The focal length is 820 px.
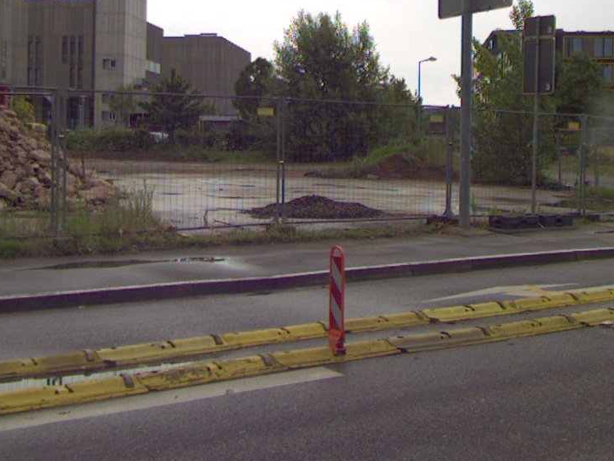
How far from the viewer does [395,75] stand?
56918mm

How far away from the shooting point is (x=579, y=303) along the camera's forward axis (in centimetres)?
841

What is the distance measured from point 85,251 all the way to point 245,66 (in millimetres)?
47504

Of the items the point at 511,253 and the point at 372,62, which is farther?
the point at 372,62

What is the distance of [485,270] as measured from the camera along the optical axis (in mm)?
10143

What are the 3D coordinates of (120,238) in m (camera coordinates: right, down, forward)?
(-2.44, 0.10, 10.57)

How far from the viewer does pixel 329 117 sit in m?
44.8

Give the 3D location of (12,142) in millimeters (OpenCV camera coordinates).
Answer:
(-6266, -1757, 16809)

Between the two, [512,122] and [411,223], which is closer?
[411,223]

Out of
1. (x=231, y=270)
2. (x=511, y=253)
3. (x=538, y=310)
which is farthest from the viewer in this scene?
(x=511, y=253)

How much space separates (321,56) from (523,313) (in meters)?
40.4

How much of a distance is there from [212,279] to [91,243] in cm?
235

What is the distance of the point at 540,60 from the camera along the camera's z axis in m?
14.2

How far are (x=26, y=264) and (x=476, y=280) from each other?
4.95 metres

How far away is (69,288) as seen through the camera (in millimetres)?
7817

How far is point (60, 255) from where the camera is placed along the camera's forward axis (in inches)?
383

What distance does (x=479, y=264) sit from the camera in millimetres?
10567

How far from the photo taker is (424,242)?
11.5m

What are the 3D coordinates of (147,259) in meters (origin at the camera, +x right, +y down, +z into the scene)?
(-1.86, 0.32, 9.43)

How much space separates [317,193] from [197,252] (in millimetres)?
5693

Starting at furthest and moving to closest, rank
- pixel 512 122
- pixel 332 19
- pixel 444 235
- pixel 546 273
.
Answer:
1. pixel 332 19
2. pixel 512 122
3. pixel 444 235
4. pixel 546 273

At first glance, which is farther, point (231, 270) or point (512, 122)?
point (512, 122)

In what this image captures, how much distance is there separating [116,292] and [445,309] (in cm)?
317
